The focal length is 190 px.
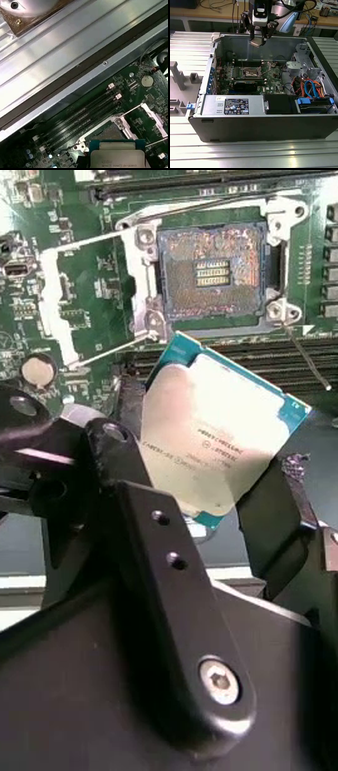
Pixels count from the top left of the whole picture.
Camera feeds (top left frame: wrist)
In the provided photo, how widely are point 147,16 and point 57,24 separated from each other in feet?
0.537

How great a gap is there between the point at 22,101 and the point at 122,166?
0.846ft

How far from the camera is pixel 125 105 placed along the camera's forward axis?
318 millimetres

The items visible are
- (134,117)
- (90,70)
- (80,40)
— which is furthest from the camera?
(80,40)

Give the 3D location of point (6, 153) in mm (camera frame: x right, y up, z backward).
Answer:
(-130, -117, -337)

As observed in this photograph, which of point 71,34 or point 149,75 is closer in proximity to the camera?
point 149,75

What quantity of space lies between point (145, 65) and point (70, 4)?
176 mm

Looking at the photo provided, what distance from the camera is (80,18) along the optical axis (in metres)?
0.357

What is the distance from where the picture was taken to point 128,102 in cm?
31.8

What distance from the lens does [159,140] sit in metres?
0.304

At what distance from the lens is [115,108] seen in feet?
1.048

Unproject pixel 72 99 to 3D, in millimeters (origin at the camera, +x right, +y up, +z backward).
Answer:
(-17, -24, -298)

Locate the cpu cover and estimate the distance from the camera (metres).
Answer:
(158, 123), 0.260 metres

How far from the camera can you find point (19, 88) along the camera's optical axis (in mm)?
362

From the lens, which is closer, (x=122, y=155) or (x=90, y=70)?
(x=122, y=155)

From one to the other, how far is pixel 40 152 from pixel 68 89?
0.192m

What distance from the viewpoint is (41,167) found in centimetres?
32.6

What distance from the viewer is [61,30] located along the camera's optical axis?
0.361 meters
